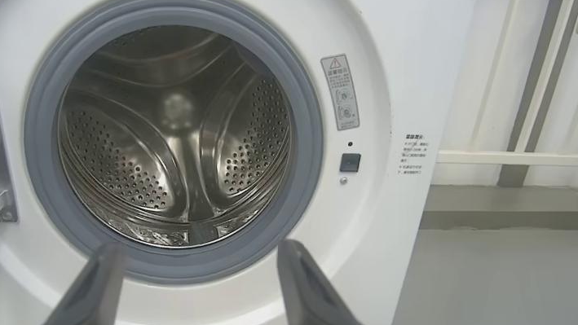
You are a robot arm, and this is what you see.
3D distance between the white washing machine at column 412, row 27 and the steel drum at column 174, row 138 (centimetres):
48.8
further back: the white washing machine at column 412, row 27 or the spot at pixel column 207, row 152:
spot at pixel column 207, row 152
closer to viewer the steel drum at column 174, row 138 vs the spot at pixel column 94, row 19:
spot at pixel column 94, row 19
